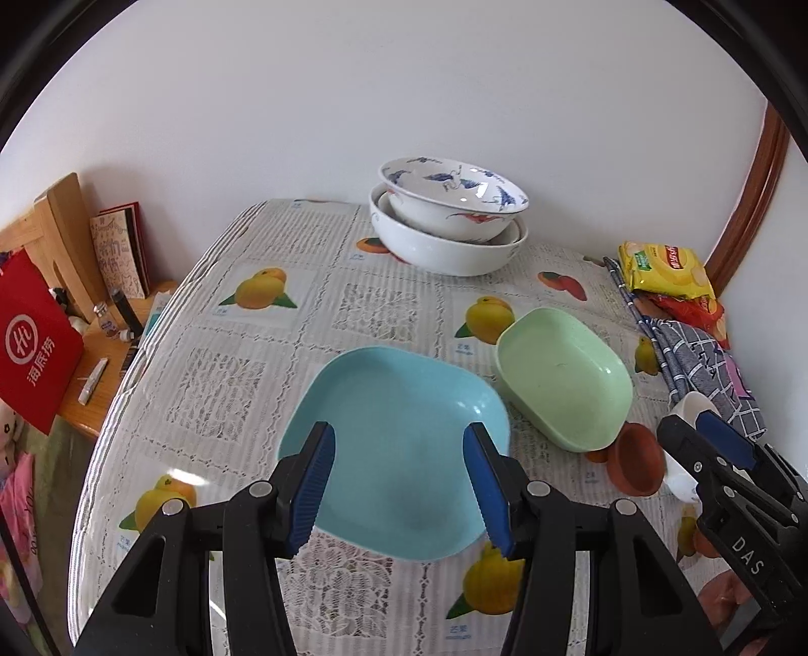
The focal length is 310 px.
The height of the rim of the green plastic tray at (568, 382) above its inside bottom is 28 mm.
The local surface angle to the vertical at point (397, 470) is 88°.
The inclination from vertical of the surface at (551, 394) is 90°.
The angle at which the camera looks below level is 47°.
